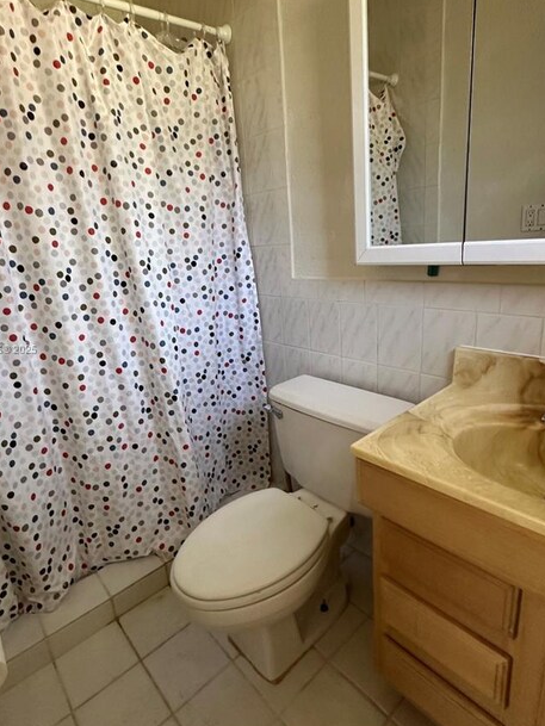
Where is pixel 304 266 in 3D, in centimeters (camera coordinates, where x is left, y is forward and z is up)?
(-11, 143, 34)

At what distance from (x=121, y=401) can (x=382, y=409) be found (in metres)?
0.85

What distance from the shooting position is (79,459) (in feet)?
4.50

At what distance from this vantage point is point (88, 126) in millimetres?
1188

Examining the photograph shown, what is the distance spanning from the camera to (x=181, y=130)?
4.51 feet

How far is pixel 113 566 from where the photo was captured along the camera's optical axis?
155cm

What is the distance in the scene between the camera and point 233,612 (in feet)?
3.29

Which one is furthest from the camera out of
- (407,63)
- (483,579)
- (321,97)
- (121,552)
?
(121,552)

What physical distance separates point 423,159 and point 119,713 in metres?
1.71

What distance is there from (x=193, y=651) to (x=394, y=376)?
1.07m

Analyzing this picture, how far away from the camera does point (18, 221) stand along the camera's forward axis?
1139 mm

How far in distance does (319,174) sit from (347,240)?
0.23 meters

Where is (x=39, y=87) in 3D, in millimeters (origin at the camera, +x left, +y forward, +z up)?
(644, 1104, 764)

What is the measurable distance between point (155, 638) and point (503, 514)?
1244mm

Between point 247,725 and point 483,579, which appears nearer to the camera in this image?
point 483,579

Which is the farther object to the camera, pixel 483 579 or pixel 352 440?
pixel 352 440

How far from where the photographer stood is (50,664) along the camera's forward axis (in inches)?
52.0

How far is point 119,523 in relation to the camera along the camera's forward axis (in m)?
1.51

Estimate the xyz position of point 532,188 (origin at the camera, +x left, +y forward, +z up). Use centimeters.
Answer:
(-56, 89, 38)

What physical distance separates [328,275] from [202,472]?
0.91 m

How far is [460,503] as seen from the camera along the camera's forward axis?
70 cm

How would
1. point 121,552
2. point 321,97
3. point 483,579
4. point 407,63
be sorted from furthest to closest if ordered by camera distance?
point 121,552
point 321,97
point 407,63
point 483,579

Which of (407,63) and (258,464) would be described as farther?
(258,464)
